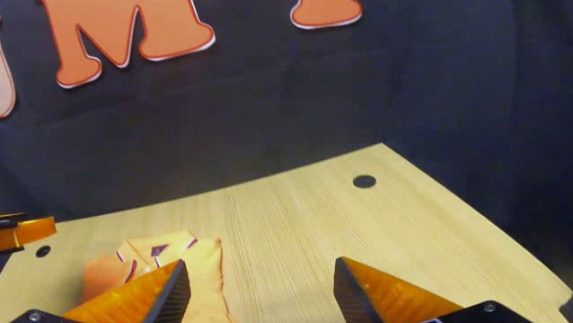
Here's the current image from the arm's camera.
Query: Estimate the distance from the camera to the surface at column 369, row 318. (in millimeters) No need to be exact.
Result: The surface at column 369, row 318 sits about 92 mm away.
Query: Find the depth of the surface at column 392, row 159. (in millimeters) No need to be exact.
Result: It's roughly 694 mm from the lens.
Query: Compute the depth of the surface at column 325, row 101 in camera coordinates. (in millimeters) No need to be exact.
Result: Roughly 645 mm.
